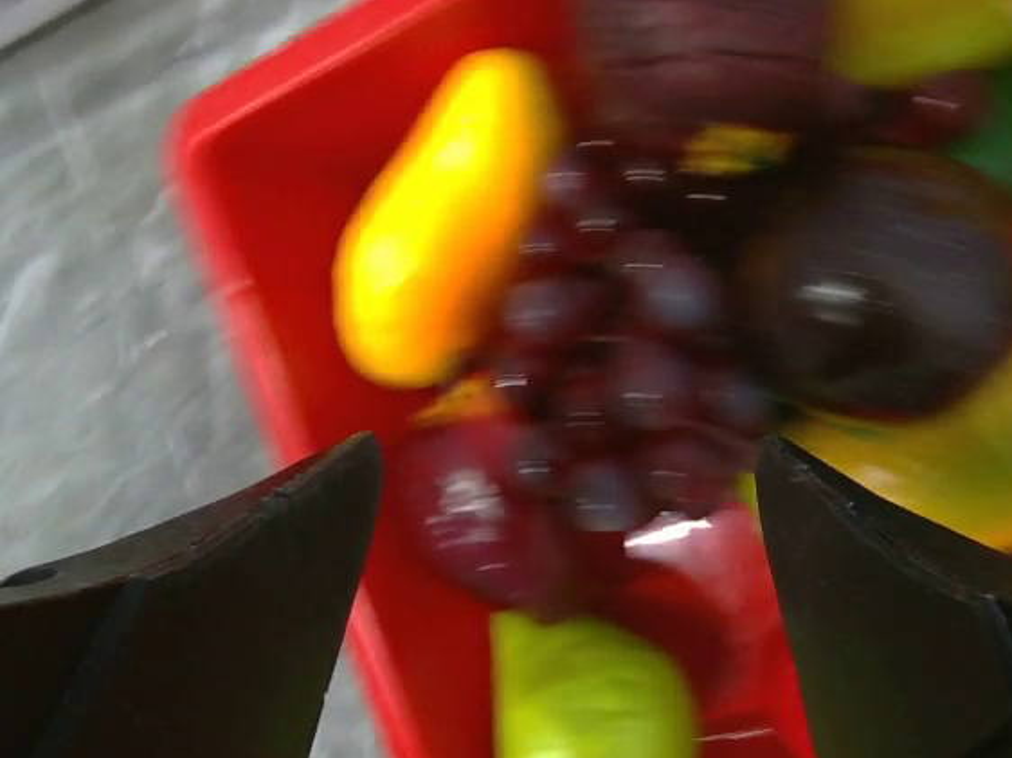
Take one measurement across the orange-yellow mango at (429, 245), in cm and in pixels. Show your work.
Actual size ≈ 11.5 cm
Edge pixels: (372, 380), (513, 51)
Apparent size = √((513 − 372)² + (380 − 51)²) = 358 px
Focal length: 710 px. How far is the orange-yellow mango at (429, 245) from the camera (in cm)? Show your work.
Depth = focal length × actual size / apparent size = 710 × 11.5 / 358 = 22.8 cm
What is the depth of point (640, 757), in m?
0.22
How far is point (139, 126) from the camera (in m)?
0.32
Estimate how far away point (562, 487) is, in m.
0.19
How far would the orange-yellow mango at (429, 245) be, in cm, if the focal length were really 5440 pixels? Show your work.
Depth = focal length × actual size / apparent size = 5440 × 11.5 / 358 = 174.7 cm
